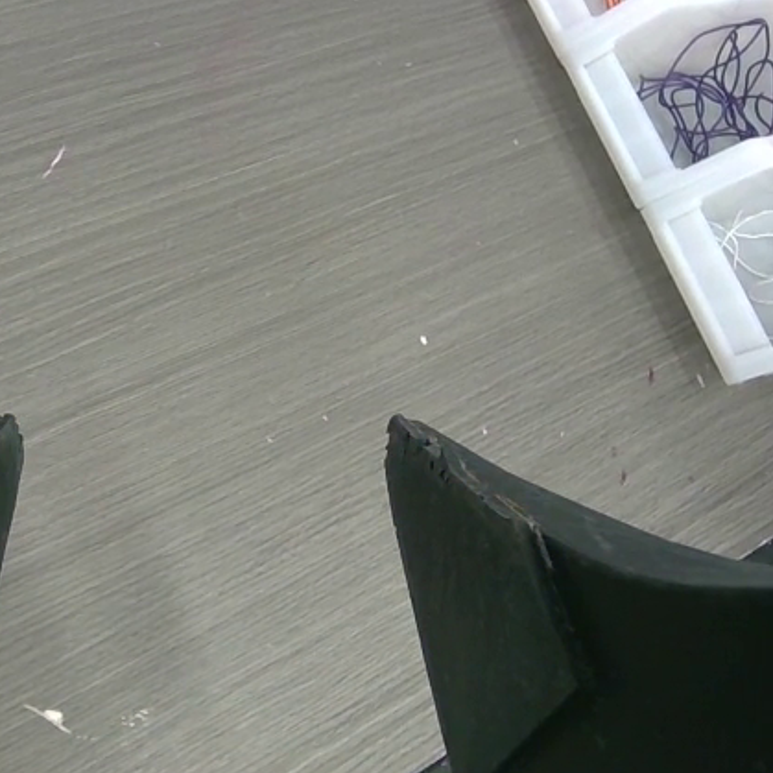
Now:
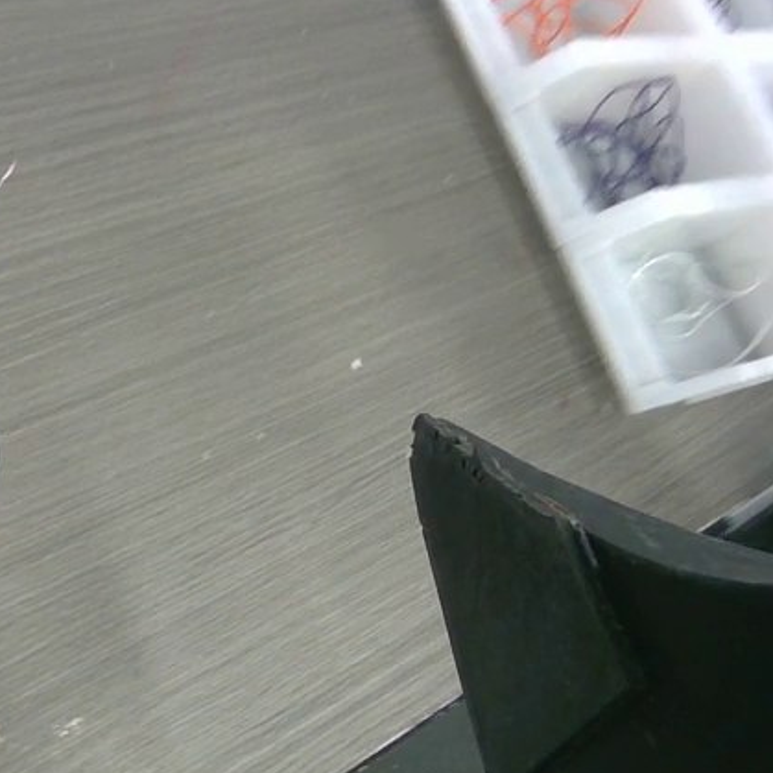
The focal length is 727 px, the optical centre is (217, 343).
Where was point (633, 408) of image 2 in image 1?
[731, 379]
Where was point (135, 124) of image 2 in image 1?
[184, 102]
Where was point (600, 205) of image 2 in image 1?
[686, 161]
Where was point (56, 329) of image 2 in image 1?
[111, 313]
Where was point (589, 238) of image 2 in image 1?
[675, 197]
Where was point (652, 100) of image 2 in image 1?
[741, 45]
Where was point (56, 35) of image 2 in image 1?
[101, 16]
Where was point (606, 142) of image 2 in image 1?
[691, 93]
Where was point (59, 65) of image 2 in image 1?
[105, 46]
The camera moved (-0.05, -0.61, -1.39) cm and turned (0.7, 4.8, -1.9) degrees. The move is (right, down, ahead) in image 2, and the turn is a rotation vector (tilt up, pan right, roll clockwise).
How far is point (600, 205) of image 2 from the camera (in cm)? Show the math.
Same point in image 1: (686, 161)
Lens distortion: small
With the camera's turn undone = (686, 161) rotated by (-0.7, -4.8, 1.9) degrees = (608, 193)
Parallax in y = 193 − 205 = -12 px
Pixels from centre = 193 − 343 = -150 px
Depth = (focal length × move down − pixels from centre × move ahead) / parallax = (727 × (-0.61) − (-150) × (-1.39)) / (-12) = (-443.47 − 208.5) / (-12) = -651.97 / (-12) = 54.3 cm
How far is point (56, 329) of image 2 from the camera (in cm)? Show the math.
Same point in image 1: (111, 313)
Lens distortion: small
With the camera's turn undone = (111, 313) rotated by (-0.7, -4.8, 1.9) degrees = (49, 317)
Parallax in y = 317 − 329 = -12 px
Pixels from centre = 317 − 343 = -26 px
Depth = (focal length × move down − pixels from centre × move ahead) / parallax = (727 × (-0.61) − (-26) × (-1.39)) / (-12) = (-443.47 − 36.14) / (-12) = -479.61 / (-12) = 40.0 cm
